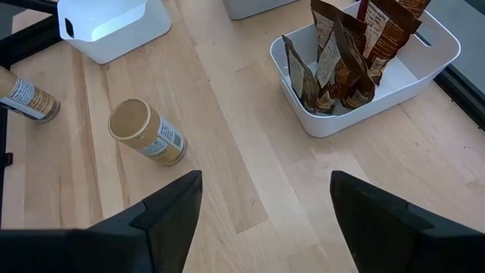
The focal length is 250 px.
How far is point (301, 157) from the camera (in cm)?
34.8
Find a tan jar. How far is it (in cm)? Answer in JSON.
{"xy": [139, 128], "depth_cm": 29.6}
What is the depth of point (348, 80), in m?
0.269
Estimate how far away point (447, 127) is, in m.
0.321
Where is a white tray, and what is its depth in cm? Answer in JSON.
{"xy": [413, 68], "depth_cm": 34.9}
